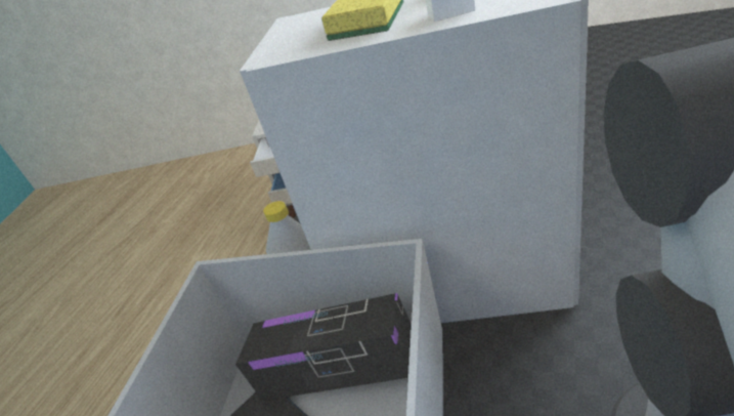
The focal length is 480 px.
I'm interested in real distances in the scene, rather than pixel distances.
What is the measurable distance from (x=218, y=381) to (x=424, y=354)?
313mm

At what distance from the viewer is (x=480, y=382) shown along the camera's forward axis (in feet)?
1.95

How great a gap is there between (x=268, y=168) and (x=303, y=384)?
134.7 cm

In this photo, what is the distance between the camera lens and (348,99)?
1.607ft

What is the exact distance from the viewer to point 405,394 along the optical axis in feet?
1.97

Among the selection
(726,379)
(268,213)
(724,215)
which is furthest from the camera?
(268,213)

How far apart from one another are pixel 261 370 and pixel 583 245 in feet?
1.65

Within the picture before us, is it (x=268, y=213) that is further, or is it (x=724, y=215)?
(x=268, y=213)

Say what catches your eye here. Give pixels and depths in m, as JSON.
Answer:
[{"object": "sponge", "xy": [363, 10], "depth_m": 0.470}, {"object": "box", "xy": [328, 348], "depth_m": 0.563}]

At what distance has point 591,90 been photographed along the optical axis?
44.05 inches

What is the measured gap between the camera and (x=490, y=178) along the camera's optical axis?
53.6cm

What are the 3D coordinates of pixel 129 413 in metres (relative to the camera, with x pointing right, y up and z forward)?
(-0.237, -0.206, 0.490)

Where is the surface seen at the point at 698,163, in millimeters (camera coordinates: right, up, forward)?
(183, 25, 264)

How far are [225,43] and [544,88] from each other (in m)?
2.53

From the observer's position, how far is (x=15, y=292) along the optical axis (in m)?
2.31

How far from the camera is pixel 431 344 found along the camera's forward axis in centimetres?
54.5

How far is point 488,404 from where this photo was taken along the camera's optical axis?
56.8 cm

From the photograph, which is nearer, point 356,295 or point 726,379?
point 726,379
